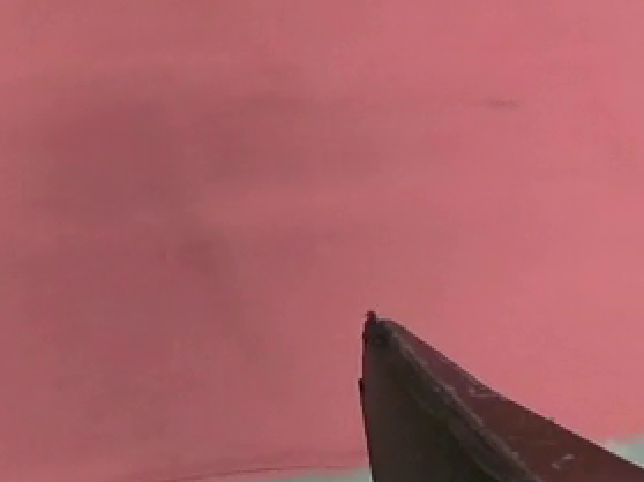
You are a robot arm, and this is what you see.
<question>Which of these two is further from the camera: the spot at x=331, y=409, the spot at x=93, y=1?</question>
<answer>spot at x=331, y=409</answer>
<question>Camera distance of the spot at x=393, y=157, in cm? Digits only.</question>
<answer>31.0</answer>
<question>Please report the distance between the lens and the spot at x=88, y=471. Give it in cm. Digits only.</question>
<answer>28.3</answer>
<question>distance from camera to the spot at x=211, y=393, in cm? Digits only.</question>
<answer>29.6</answer>
<question>For this image, determine the depth of the spot at x=171, y=270. Give it in cm. Digits only.</question>
<answer>28.3</answer>
<question>Depth reading at the spot at x=185, y=291, in cm? Digits only.</question>
<answer>28.6</answer>
<question>Tell me how far it is between the spot at x=93, y=1 and the spot at x=171, y=270. Give it in cm. Digits only.</question>
<answer>8.6</answer>
